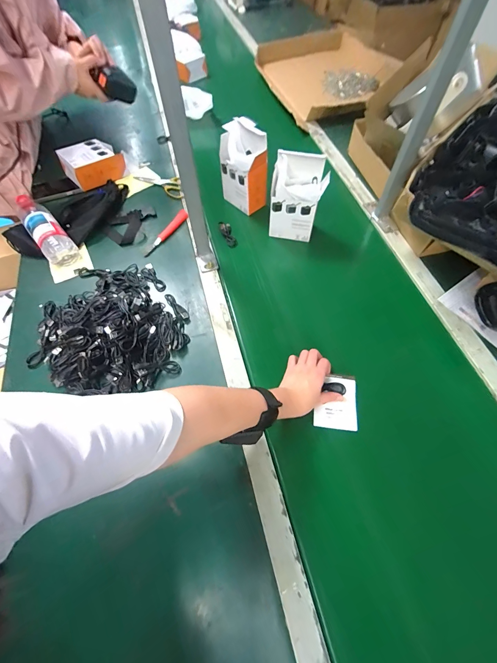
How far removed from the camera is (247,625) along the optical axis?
1.187 ft

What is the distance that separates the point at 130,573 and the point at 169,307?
1.399ft

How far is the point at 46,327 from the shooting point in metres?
0.553

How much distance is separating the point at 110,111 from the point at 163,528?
1293 mm

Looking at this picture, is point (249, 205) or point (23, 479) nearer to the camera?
point (23, 479)

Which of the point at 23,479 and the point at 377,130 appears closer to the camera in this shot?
the point at 23,479

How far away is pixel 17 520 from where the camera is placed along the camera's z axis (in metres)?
0.138

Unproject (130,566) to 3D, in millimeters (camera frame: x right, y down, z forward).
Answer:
(-167, 332, 404)

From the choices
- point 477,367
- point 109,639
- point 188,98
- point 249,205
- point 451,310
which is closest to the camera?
point 109,639

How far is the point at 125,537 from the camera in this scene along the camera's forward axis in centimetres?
41.9

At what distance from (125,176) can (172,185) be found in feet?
0.492

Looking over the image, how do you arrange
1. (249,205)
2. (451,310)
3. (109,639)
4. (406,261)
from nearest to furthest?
1. (109,639)
2. (451,310)
3. (406,261)
4. (249,205)

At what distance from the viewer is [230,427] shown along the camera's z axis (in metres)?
0.324

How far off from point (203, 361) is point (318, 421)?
0.747 ft

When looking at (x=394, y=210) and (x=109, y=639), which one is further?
(x=394, y=210)

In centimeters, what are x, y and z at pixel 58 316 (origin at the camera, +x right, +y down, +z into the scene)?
(-37.2, -2.9, 55.9)

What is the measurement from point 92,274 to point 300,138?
753 mm

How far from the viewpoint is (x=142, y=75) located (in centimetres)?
114.1

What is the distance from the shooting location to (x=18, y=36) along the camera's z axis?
2.031 feet

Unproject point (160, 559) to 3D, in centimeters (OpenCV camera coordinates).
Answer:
(-12.7, 32.7, 40.9)

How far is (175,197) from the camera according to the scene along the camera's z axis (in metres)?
0.772

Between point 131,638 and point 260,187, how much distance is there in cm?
83.0

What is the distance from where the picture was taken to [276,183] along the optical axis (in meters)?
0.589
